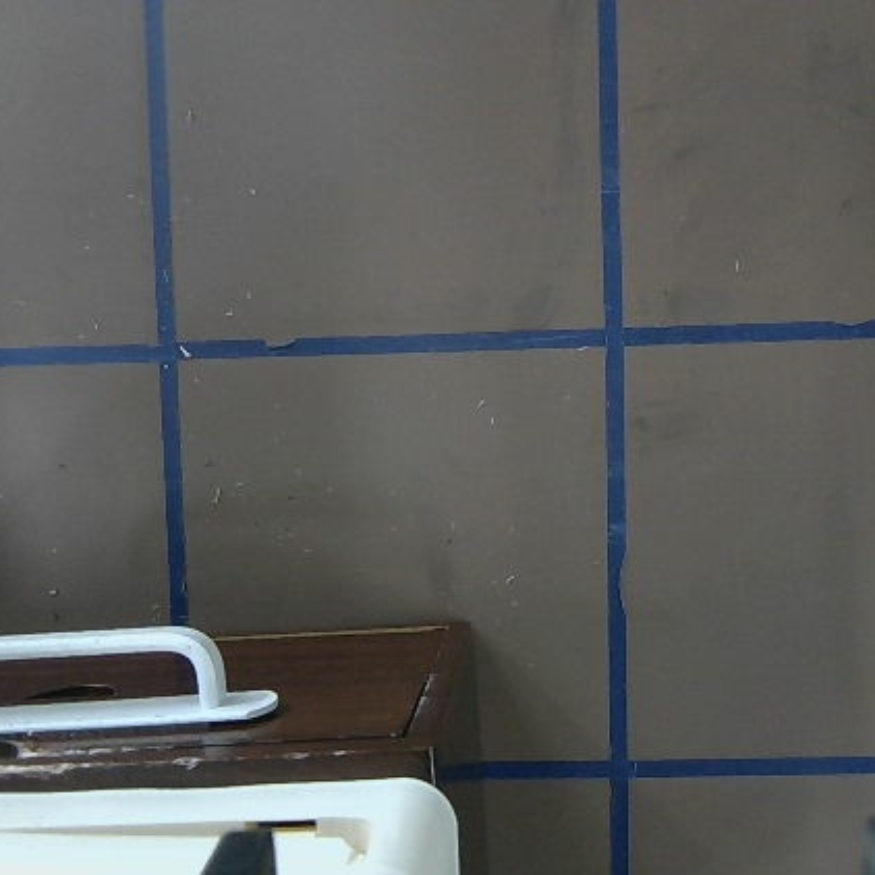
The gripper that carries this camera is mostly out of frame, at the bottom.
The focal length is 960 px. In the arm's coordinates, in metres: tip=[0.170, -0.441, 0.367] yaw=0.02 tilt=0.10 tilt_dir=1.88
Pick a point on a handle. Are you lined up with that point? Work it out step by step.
Handle: pixel (218, 706)
Going straight down, the gripper lands at: (540, 598)
Offset right in the picture ≈ -0.134 m
Offset up in the picture ≈ -0.025 m
Picture right, in the arm's axes = (cos(yaw), sin(yaw)) = (cos(0.02), sin(0.02)) = (1.000, 0.020)
Picture up, in the arm's axes = (-sin(yaw), cos(yaw)) = (-0.020, 1.000)
Move = offset right × picture right + offset up × picture up = -0.134 × (1.000, 0.020) + (-0.025) × (-0.020, 1.000) = (-0.134, -0.028) m
New position = tip + move = (0.170, -0.441) + (-0.134, -0.028) = (0.036, -0.469) m
Length of the move = √((-0.134)² + (-0.028)²) = 0.137 m
Lined up (within 0.02 m)? 0.137 ≥ 0.02, so no
